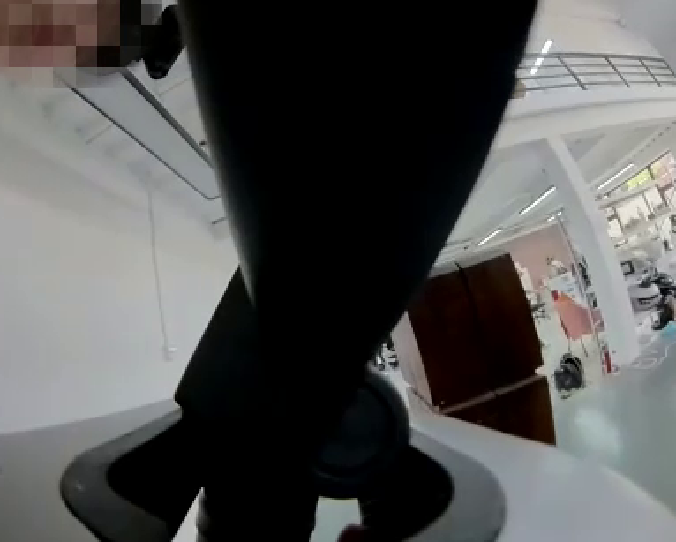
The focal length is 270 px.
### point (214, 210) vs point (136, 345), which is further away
Point (214, 210)

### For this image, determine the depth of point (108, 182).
46.6 in

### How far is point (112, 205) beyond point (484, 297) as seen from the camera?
34.9 in

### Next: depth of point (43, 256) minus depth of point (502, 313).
15.8 in

